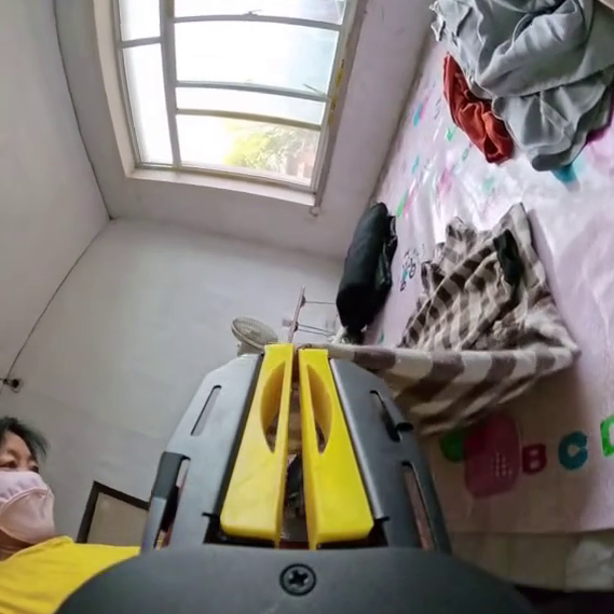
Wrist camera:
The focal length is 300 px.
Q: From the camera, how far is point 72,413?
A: Close to 174.5 cm.
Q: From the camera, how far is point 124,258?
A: 260.0 cm or so.
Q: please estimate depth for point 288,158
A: Point 288,158 sits about 238.3 cm away.
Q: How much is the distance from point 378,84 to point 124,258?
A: They're about 259.2 cm apart.
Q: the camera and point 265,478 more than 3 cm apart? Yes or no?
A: Yes
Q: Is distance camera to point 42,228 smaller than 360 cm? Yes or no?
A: Yes
